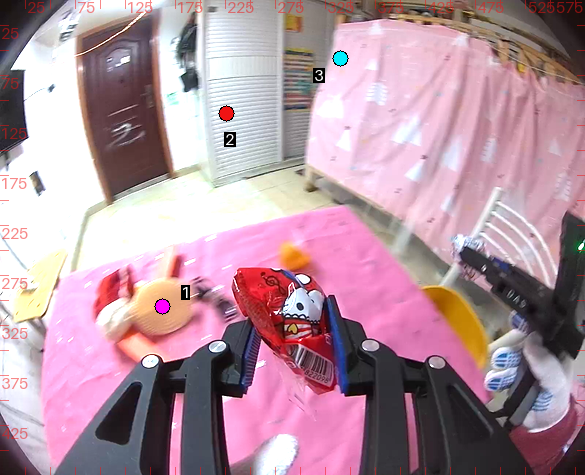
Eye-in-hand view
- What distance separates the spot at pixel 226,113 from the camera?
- 157.6 cm
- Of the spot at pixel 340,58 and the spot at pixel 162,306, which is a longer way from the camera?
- the spot at pixel 340,58
